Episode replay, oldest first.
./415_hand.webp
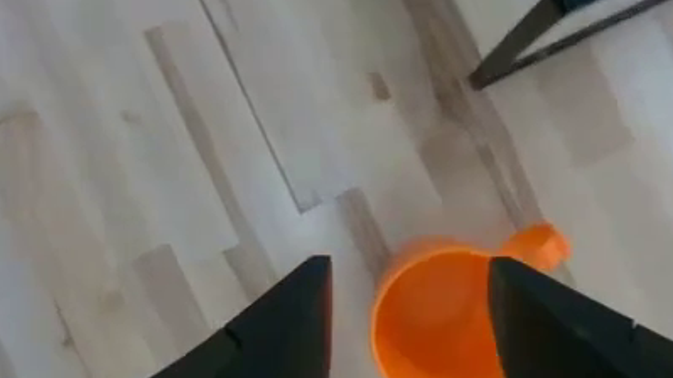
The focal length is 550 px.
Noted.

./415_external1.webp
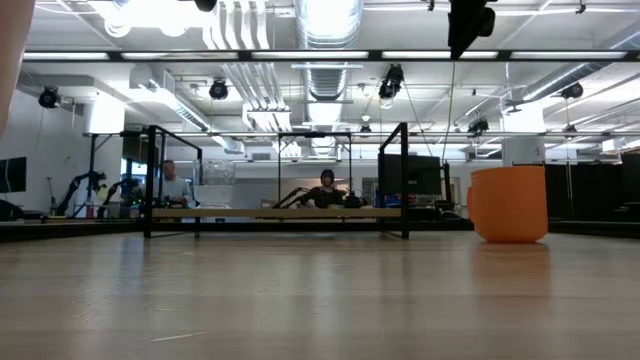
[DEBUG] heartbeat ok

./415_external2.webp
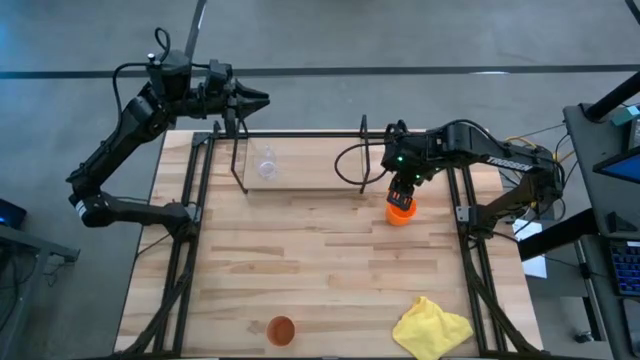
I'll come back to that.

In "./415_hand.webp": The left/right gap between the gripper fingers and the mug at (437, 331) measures 3.1 centimetres right.
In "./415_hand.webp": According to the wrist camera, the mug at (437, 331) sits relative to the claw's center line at 15.9 centimetres down.
